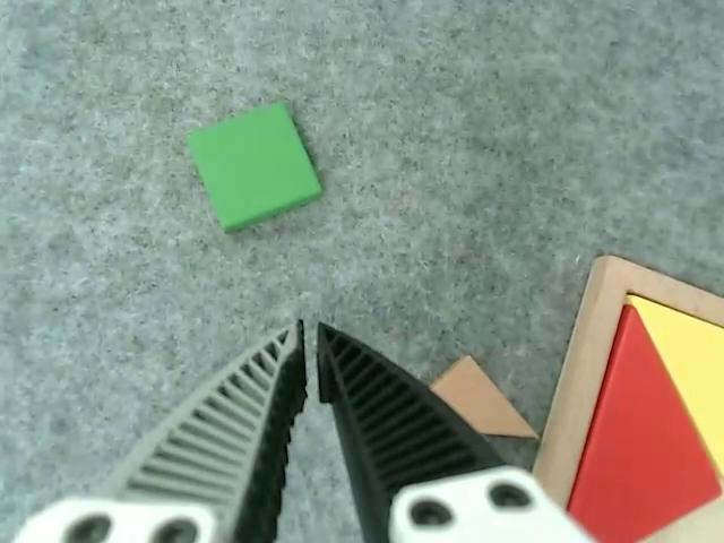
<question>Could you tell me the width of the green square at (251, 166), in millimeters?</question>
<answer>Approximately 36 millimeters.</answer>
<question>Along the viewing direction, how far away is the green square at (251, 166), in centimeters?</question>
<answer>Roughly 17.2 centimeters.</answer>
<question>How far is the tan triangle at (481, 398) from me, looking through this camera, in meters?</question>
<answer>Roughly 0.166 meters.</answer>
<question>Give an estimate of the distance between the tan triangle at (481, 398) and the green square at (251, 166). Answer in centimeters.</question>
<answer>approx 10.7 centimeters</answer>
